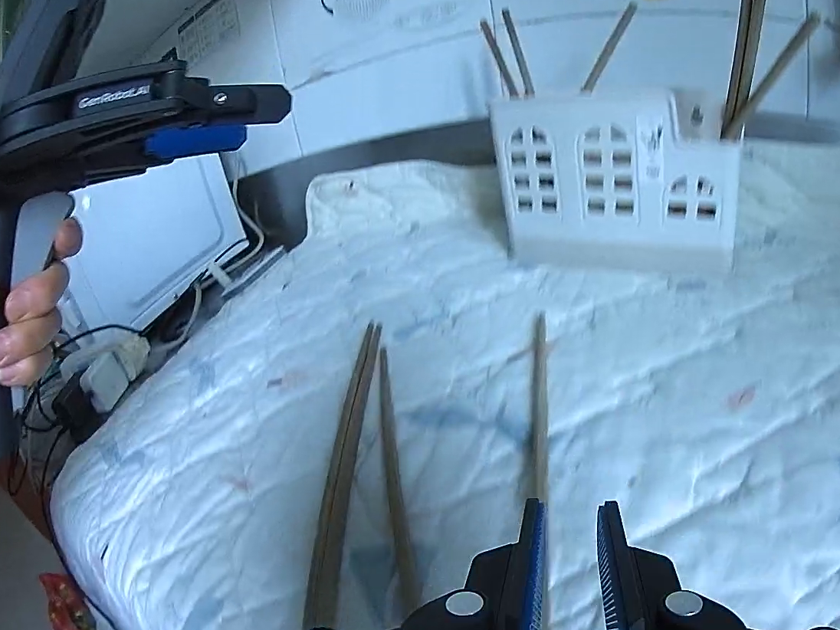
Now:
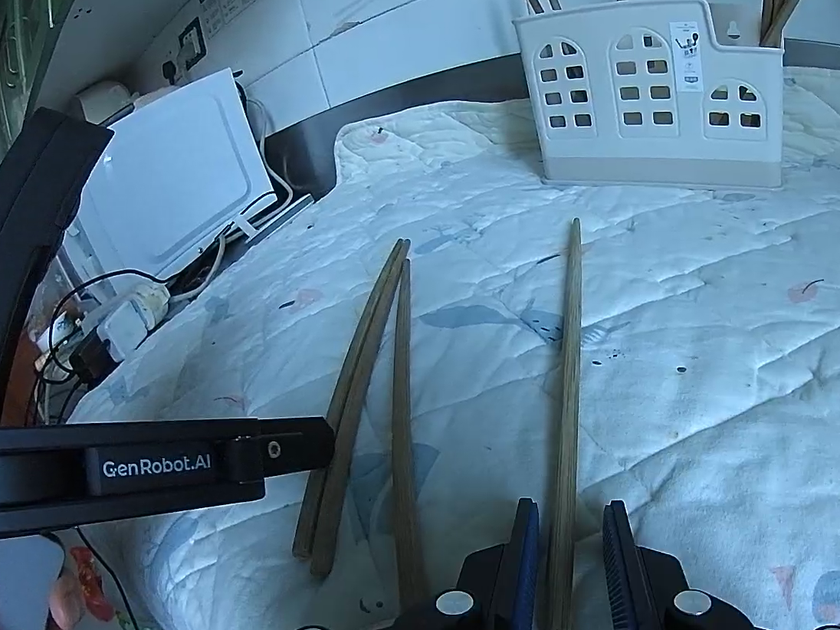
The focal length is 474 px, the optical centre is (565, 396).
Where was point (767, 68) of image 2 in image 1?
[726, 163]
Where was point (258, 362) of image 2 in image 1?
[255, 444]
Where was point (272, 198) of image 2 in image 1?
[244, 244]
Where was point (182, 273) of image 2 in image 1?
[158, 319]
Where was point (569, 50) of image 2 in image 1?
[538, 137]
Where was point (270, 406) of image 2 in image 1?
[274, 492]
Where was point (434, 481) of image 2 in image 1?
[434, 577]
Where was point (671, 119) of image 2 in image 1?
[632, 208]
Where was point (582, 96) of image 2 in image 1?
[550, 182]
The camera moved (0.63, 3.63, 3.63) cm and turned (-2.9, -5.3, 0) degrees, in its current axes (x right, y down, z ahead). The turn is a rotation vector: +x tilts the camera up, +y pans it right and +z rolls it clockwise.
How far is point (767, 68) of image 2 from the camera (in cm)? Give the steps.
Match in image 1: (726, 163)
Lens distortion: too large to triangulate
Depth ≈ 23.3 cm
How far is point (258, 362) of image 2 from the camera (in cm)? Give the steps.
Match in image 1: (255, 444)
Lens distortion: too large to triangulate
Depth ≈ 23.0 cm
